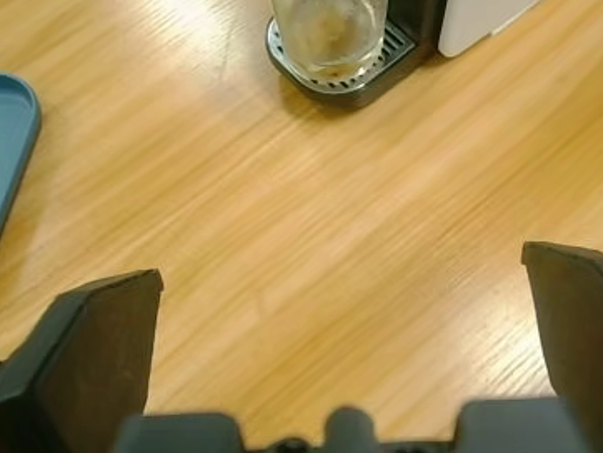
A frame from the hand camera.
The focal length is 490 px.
(1) What depth would a depth sensor at the camera report for the spot at pixel (90, 104)?
Solution: 37.0 centimeters, roughly.
(2) Measure the spot at pixel (97, 10) to the spot at pixel (595, 160), straight line.
Solution: Around 36.8 centimeters, point to point.
(3) Which sits closer to the camera, the spot at pixel (535, 258) or the spot at pixel (323, 405), in this frame?
Solution: The spot at pixel (535, 258).
(4) Which of the spot at pixel (307, 164) and the spot at pixel (97, 10) is at the greater distance from the camera?
Solution: I think the spot at pixel (97, 10).
(5) how far away is the spot at pixel (595, 160) from the camera in this shot
Solution: About 31.9 centimeters.
